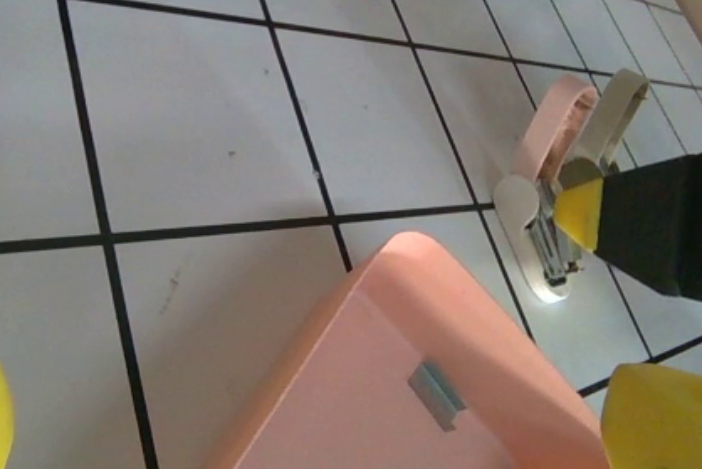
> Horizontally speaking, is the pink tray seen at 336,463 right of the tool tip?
Yes.
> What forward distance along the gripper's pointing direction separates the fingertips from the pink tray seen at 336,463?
The forward offset of the pink tray seen at 336,463 from the gripper's fingertips along the gripper's axis is 0.09 m.
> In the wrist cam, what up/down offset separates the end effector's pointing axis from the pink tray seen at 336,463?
For the arm to point straight at the pink tray seen at 336,463, its up/down shift in the gripper's own frame is 0.12 m down.
